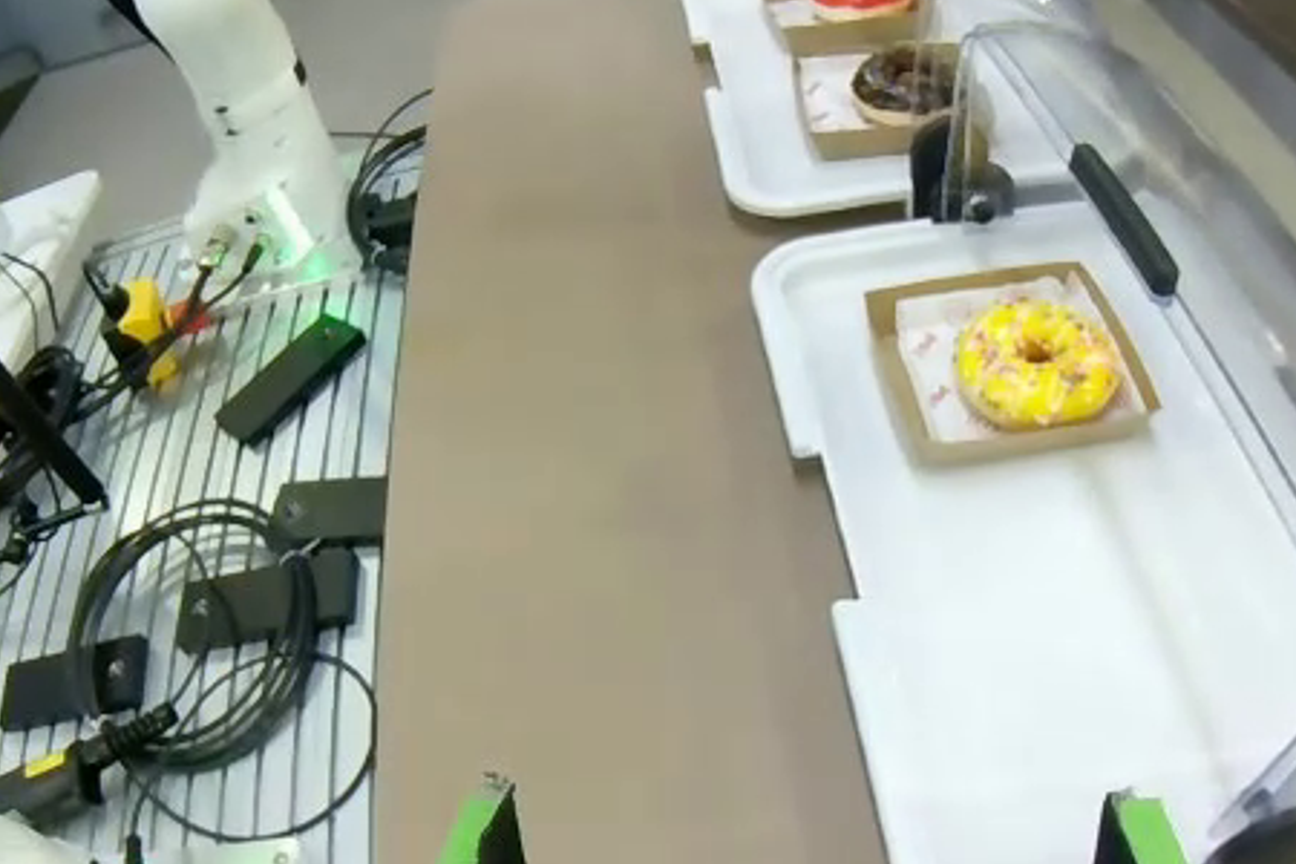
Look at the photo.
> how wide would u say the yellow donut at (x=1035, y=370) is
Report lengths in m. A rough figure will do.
around 0.09 m
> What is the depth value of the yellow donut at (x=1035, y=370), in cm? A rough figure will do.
around 57 cm
